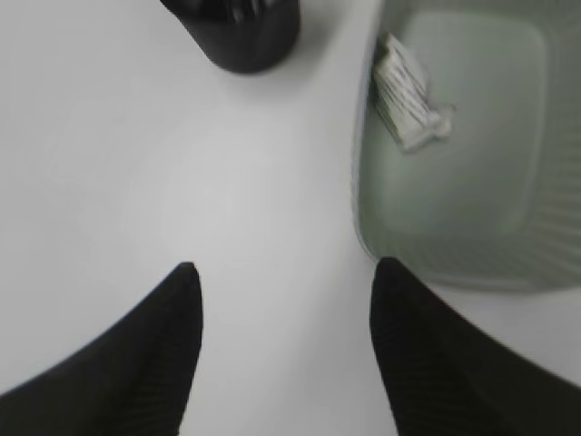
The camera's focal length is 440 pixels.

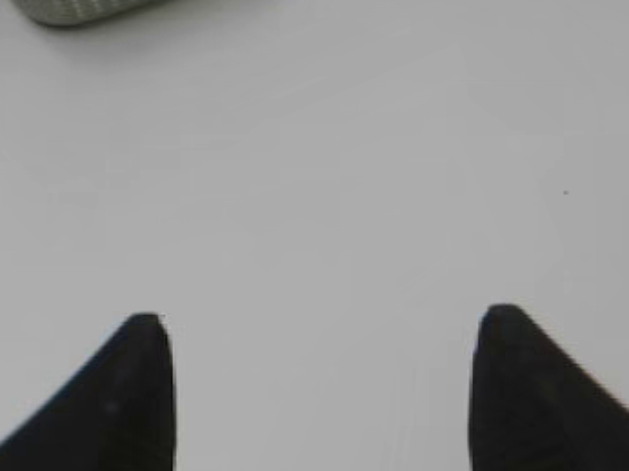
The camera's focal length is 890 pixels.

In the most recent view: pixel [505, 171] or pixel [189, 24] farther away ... Pixel [189, 24].
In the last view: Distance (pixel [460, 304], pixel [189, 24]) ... 22.7 cm.
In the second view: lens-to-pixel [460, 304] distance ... 38.3 cm.
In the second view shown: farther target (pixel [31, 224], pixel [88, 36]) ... Pixel [88, 36].
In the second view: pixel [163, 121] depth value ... 45.4 cm.
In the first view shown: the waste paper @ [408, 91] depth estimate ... 27.9 cm.
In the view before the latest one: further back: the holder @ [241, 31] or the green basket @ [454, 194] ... The green basket.
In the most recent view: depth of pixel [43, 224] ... 42.1 cm.
